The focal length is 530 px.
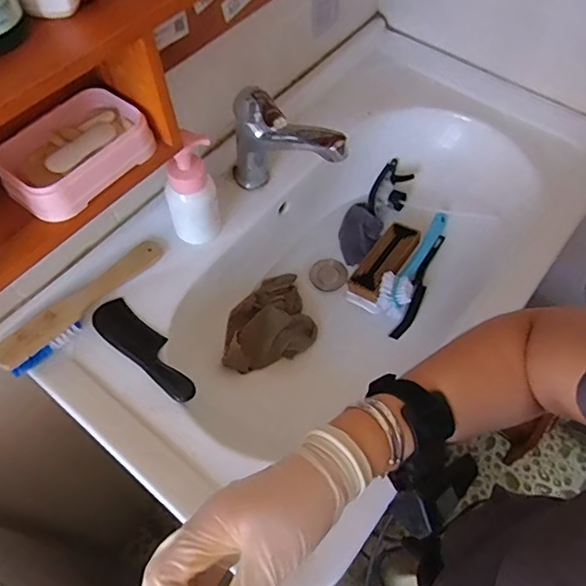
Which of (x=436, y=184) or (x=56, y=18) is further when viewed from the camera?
(x=436, y=184)

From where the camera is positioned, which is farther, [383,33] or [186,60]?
[383,33]

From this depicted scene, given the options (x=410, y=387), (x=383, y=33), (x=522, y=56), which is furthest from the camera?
(x=383, y=33)

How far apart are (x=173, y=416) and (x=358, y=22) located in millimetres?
722

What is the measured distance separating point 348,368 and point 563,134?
1.684 ft

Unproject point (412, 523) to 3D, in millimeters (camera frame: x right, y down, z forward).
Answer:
(81, 156, 353)

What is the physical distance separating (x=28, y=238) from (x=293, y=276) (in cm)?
42.2

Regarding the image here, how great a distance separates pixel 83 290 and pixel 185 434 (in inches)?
8.85

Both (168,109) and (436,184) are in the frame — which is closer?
(168,109)

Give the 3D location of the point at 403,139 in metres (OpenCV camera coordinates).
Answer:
(0.184, -0.255, 0.876)

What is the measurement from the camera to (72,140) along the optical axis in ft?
1.696

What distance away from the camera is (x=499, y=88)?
873 millimetres

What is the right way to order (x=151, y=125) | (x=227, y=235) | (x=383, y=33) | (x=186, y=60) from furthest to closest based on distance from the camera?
(x=383, y=33) → (x=227, y=235) → (x=186, y=60) → (x=151, y=125)

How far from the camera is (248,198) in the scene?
772 millimetres

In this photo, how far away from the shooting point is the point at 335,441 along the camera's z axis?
323mm

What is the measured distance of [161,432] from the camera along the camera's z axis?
59.5 centimetres

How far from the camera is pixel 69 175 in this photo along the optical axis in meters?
0.475

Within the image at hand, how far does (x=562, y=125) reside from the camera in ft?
2.749

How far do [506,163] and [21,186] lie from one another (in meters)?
0.677

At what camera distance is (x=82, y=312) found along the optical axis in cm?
66.0

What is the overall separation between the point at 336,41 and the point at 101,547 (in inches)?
38.89

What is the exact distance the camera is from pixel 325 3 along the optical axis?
2.640 ft

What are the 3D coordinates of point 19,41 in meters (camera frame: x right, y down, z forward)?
(-0.212, -0.195, 0.416)
